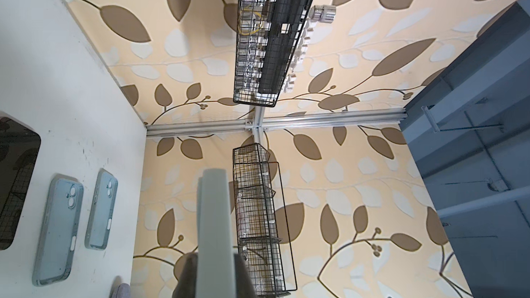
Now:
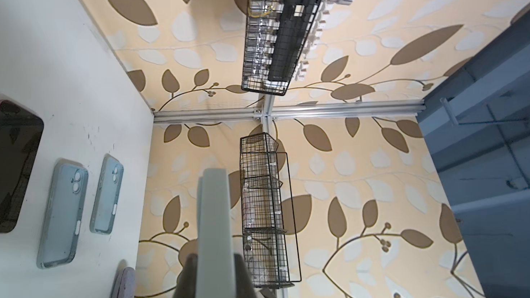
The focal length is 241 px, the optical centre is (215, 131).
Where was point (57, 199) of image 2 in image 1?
[53, 215]
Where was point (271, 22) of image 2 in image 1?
[260, 39]
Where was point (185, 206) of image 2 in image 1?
[179, 219]
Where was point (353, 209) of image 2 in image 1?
[344, 216]
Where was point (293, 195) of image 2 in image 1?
[286, 204]
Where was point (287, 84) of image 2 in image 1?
[277, 96]
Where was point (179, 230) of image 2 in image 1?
[174, 244]
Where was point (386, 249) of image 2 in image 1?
[377, 254]
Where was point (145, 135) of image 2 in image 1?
[138, 149]
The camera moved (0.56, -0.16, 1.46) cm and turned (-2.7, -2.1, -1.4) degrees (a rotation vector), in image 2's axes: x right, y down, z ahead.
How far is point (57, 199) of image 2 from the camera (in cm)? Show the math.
Same point in image 1: (53, 215)
Lens distortion: small, but non-square pixels can throw off triangulation
Depth by eye: about 39.1 cm
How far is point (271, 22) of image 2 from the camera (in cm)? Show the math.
Same point in image 1: (260, 39)
Lens distortion: small, but non-square pixels can throw off triangulation
Depth by eye: about 34.9 cm
